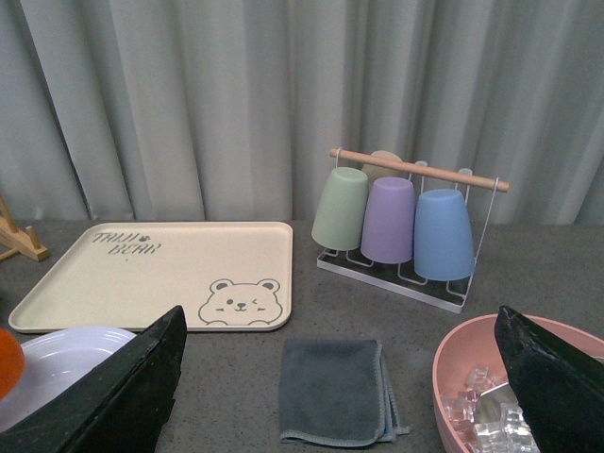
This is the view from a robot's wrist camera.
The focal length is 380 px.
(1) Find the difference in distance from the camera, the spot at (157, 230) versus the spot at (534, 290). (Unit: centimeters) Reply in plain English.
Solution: Relative to the spot at (534, 290), the spot at (157, 230) is further back by 14.5cm.
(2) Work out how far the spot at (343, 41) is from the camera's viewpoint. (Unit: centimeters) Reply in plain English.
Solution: From the lens, the spot at (343, 41) is about 58.9cm away.
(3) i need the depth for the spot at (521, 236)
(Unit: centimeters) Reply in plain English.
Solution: The image puts the spot at (521, 236) at a depth of 69.5cm.
